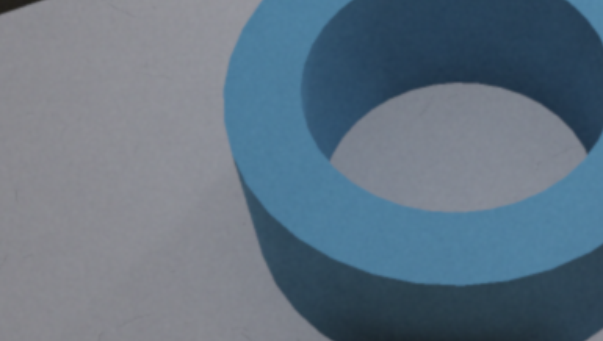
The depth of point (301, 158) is 283 millimeters.
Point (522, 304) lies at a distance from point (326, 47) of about 87 millimeters.
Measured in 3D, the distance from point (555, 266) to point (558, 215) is 13 millimeters.
